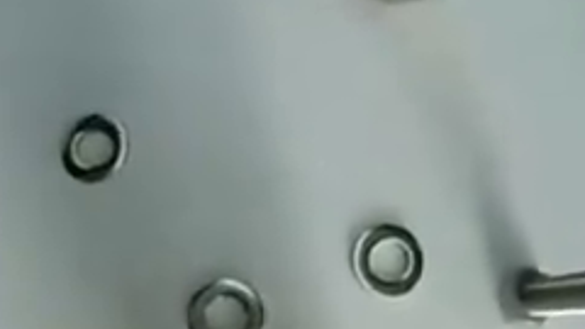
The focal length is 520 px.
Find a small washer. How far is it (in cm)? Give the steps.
Position in the image: (386, 254)
Edge pixels: (388, 225), (388, 296)
Size in the image = 296 - 225 = 71 px
Physical size ~ 1.8 cm
Depth = focal length * physical size / size in the image = 520 * 1.8 / 71 = 13.2 cm
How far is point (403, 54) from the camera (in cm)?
14.0
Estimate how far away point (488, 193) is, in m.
0.132
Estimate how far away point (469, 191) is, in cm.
13.3
